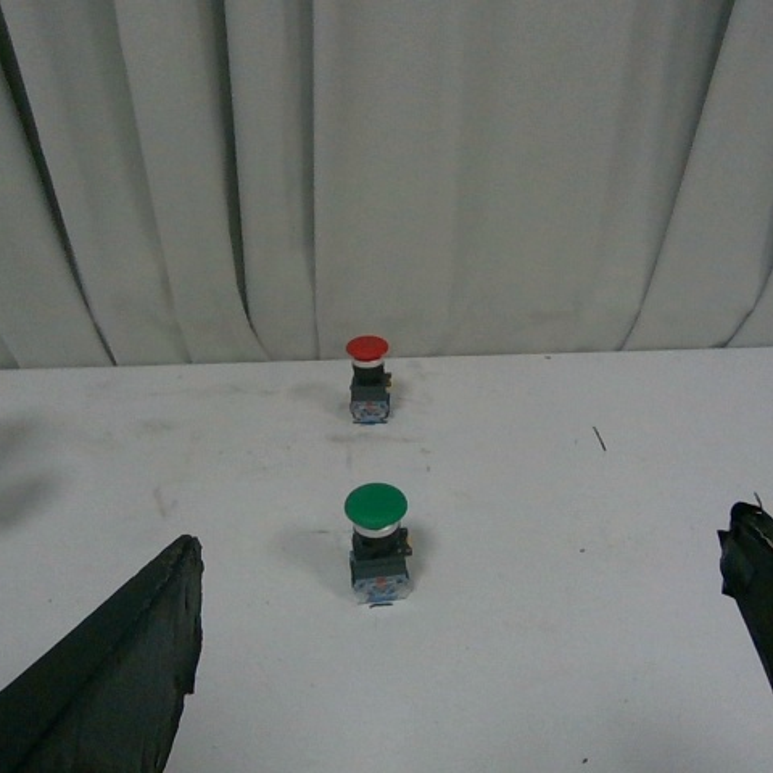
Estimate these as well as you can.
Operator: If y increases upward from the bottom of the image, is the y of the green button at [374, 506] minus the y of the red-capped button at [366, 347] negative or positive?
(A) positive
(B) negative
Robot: (B) negative
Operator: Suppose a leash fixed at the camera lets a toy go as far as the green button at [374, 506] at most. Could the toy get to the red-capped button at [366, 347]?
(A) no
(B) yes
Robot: (A) no
